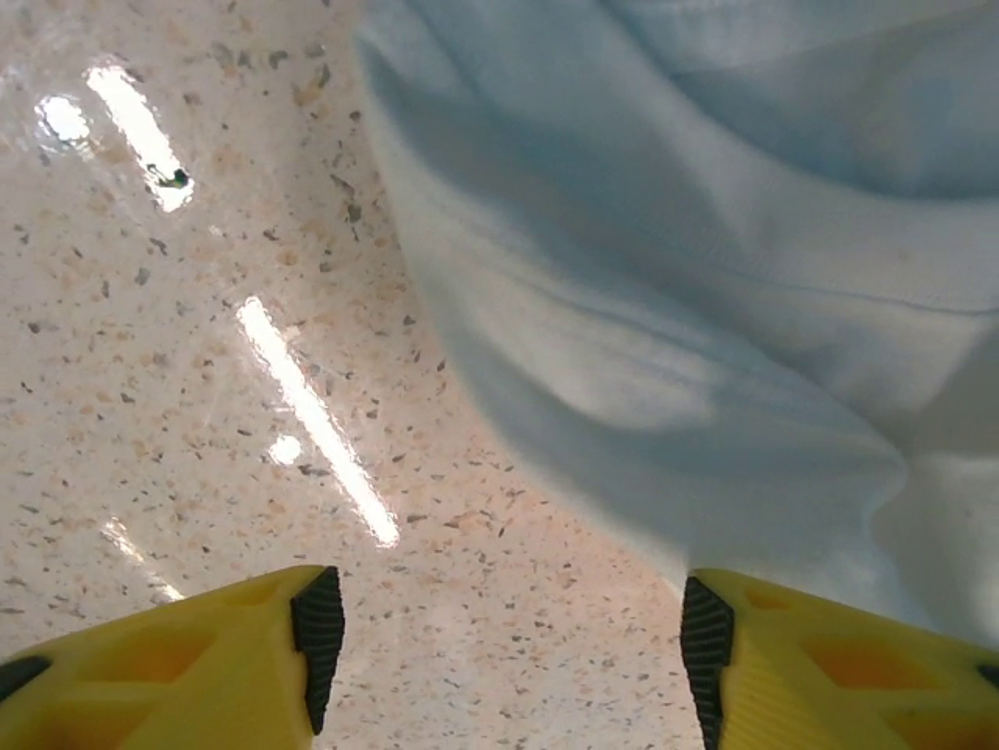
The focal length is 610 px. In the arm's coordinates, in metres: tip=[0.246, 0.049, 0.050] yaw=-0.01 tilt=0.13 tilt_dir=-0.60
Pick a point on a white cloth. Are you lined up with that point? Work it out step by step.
White cloth: pixel (698, 225)
Going straight down, the gripper lands at: (487, 433)
Gap right in the picture ≈ 0.038 m
Gap up in the picture ≈ 0.044 m
Picture right, in the arm's axes = (cos(yaw), sin(yaw)) = (cos(-0.01), sin(-0.01)) = (1.000, -0.010)
Picture up, in the arm's axes = (-sin(yaw), cos(yaw)) = (0.010, 1.000)
Move = gap right * picture right + gap up * picture up = 0.038 * (1.000, -0.010) + 0.044 * (0.010, 1.000) = (0.038, 0.044) m
Target = tip + move = (0.246, 0.049) + (0.038, 0.044) = (0.284, 0.093) m
Length of the move = sqrt(0.038^2 + 0.044^2) = 0.058 m
Lined up (within 0.02 m)? 0.058 >= 0.02, so no
